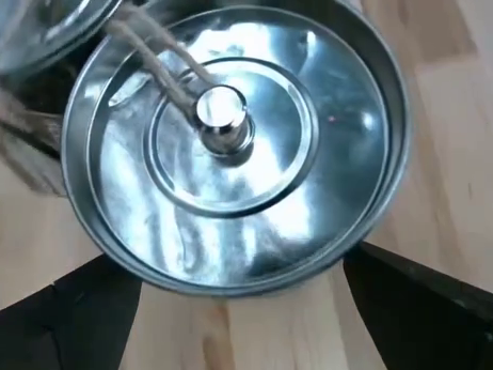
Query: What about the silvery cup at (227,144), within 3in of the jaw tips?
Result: yes
